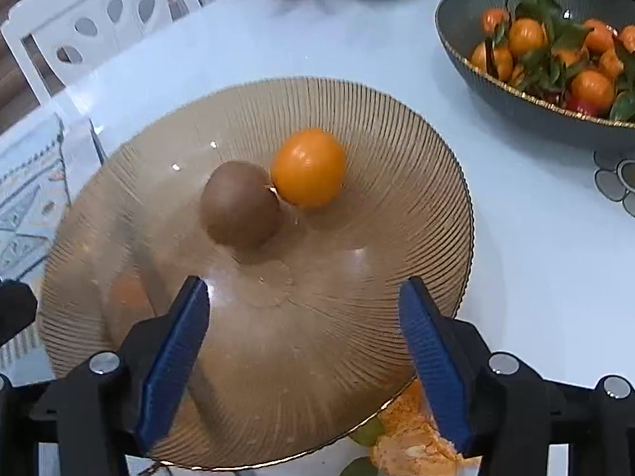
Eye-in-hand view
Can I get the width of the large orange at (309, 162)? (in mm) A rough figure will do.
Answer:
My estimate is 47 mm.
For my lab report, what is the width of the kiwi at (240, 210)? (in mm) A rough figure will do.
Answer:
Probably around 52 mm.
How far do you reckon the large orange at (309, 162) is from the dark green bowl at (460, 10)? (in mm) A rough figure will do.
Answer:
Looks like 241 mm.
